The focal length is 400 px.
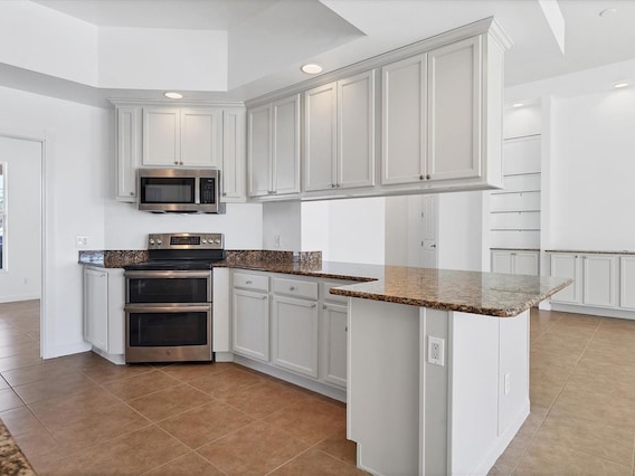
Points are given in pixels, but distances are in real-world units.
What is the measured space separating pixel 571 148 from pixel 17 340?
7.47m

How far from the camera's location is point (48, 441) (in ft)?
7.51

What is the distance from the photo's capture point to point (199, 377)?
3.30 m

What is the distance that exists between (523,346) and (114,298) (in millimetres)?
3334

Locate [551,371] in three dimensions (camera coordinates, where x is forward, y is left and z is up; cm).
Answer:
(329, -196, -112)

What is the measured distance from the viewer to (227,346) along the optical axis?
3.59 metres

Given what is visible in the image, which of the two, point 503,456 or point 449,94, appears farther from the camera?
point 449,94

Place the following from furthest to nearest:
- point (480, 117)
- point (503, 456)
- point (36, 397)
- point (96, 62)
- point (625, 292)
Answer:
point (625, 292)
point (96, 62)
point (36, 397)
point (480, 117)
point (503, 456)

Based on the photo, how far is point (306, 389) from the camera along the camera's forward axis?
9.96 feet

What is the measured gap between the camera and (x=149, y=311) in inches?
139

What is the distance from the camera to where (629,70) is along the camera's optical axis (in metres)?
4.82

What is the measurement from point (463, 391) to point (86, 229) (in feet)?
12.8

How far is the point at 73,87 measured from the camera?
3.61 m

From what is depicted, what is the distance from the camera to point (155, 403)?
2.78m

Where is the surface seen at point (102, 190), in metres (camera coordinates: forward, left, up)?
(4.20, 2.23, 0.49)

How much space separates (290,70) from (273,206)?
1.37 metres

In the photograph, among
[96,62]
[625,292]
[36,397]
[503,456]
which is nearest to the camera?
[503,456]

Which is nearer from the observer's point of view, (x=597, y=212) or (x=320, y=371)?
(x=320, y=371)

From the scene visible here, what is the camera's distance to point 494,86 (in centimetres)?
252

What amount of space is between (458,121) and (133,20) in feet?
9.53

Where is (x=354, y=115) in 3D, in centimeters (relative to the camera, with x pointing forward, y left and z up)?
(307, -29, 95)

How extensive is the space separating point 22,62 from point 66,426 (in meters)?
2.74

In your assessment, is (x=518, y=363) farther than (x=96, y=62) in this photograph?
No
